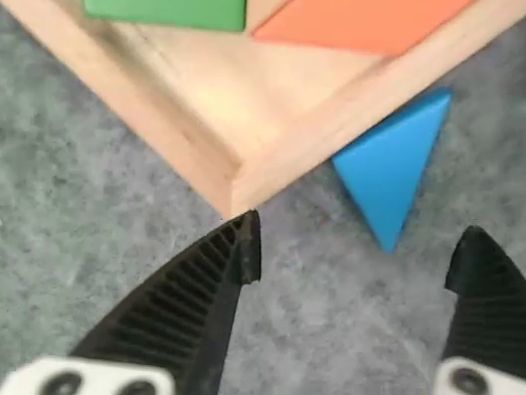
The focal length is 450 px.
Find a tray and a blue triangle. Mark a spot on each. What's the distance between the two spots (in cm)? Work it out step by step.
Tray: at (297, 130), depth ≈ 12.5 cm
Blue triangle: at (391, 161), depth ≈ 12.5 cm
Difference in the image plane ≈ 2.7 cm
Depth difference = 12.5 − 12.5 = 0.0 cm
Distance = √(difference in the image plane² + depth difference²) = √(2.7² + 0.0²) = 2.7 cm
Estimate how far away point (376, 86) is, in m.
0.11
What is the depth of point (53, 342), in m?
0.17
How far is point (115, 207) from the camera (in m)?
0.14
